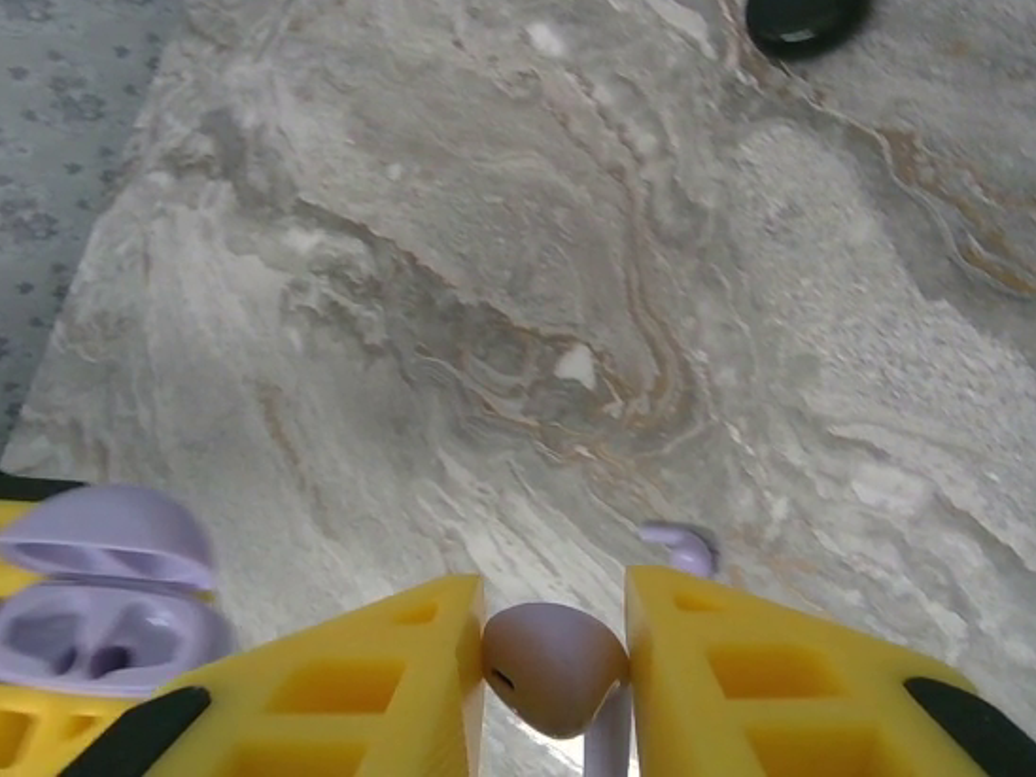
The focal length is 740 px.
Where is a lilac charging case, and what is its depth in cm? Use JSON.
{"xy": [118, 624], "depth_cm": 15.4}
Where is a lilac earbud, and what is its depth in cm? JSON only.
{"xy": [692, 554], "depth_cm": 26.5}
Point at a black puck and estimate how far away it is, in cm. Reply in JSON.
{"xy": [806, 2], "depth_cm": 28.6}
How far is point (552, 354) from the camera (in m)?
0.33
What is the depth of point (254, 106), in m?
0.54
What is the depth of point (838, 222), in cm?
27.6
